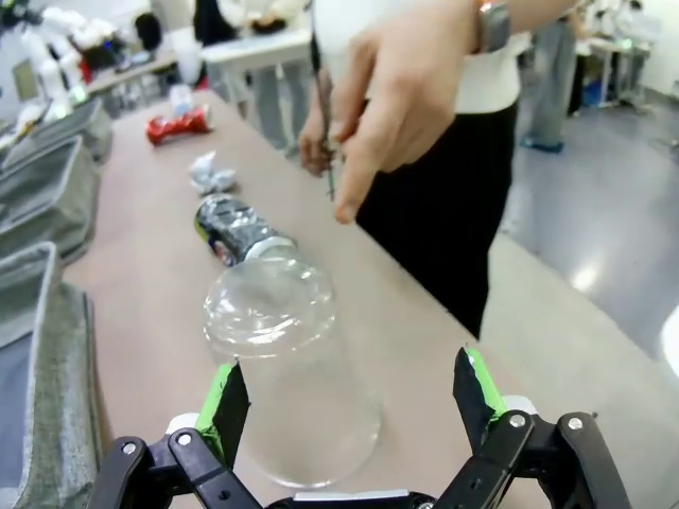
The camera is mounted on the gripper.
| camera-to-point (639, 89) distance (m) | 2.97 |
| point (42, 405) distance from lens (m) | 0.16 |
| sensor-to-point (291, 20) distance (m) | 1.82 |
